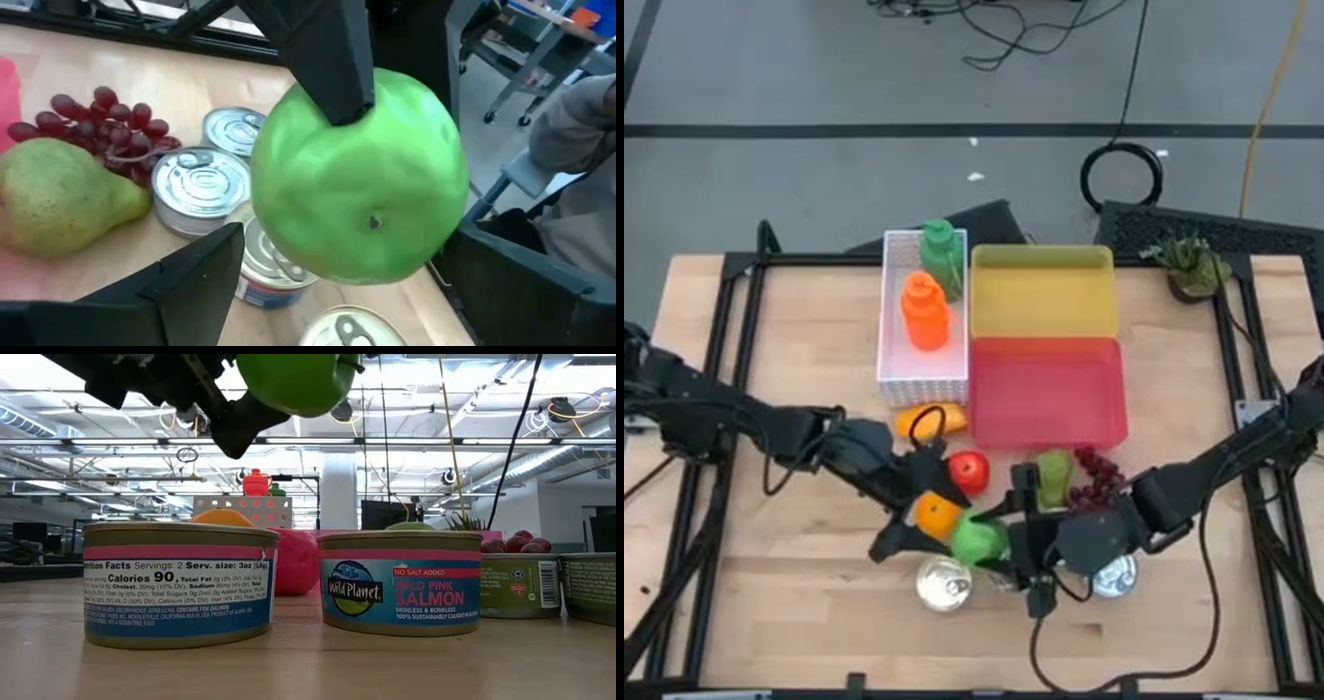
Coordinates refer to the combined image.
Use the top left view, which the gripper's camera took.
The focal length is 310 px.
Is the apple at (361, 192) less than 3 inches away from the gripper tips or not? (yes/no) yes
